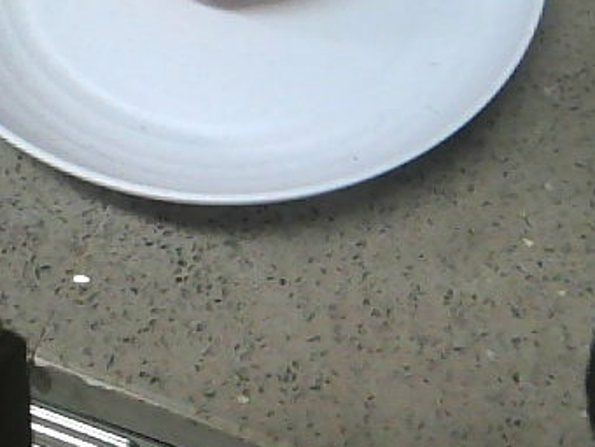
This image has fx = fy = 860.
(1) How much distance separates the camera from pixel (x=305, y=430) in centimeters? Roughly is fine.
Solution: 26
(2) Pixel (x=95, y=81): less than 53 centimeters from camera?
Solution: Yes.
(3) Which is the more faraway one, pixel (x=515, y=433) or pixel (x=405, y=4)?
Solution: pixel (x=405, y=4)
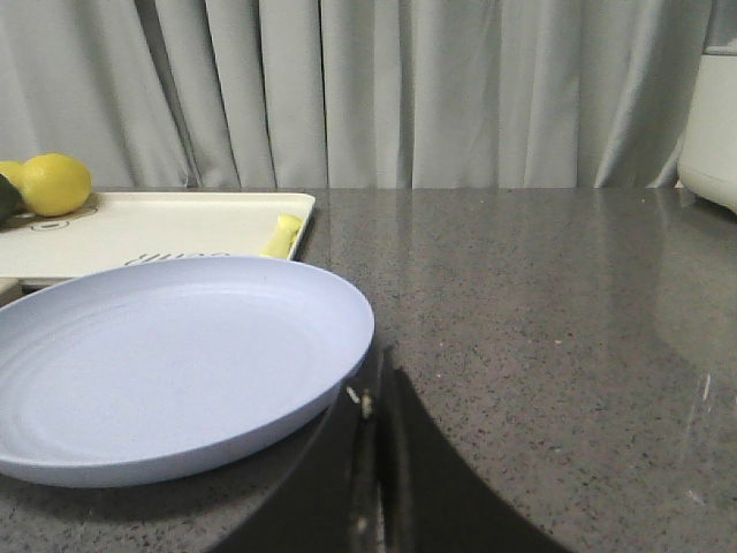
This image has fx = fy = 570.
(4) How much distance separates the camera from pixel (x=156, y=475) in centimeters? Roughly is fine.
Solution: 22
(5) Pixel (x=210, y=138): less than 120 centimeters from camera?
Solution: Yes.
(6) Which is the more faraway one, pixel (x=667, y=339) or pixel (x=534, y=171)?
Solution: pixel (x=534, y=171)
